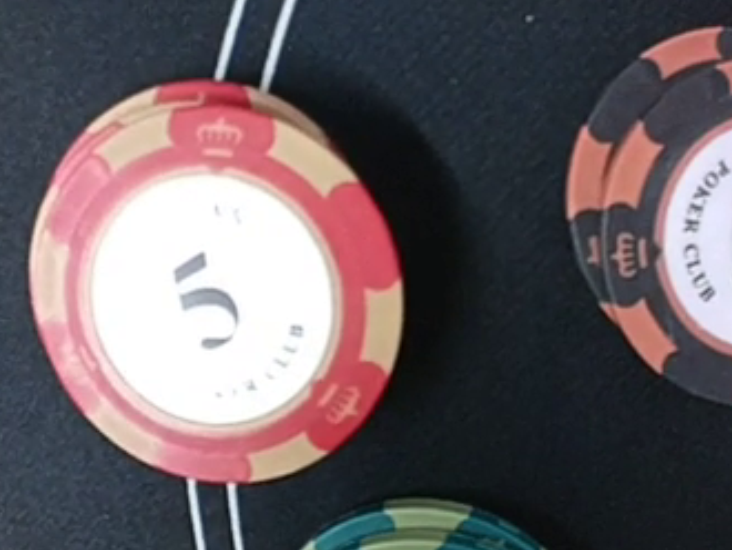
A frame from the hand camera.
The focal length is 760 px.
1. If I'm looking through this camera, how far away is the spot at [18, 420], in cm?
9.6 cm.
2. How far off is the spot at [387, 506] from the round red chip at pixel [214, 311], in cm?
3.3 cm.
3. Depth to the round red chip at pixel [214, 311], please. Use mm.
76 mm.
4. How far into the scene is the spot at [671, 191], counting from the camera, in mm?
75 mm.
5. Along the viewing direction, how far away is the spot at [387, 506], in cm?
8.9 cm.
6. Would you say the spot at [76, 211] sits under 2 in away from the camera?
Nope.
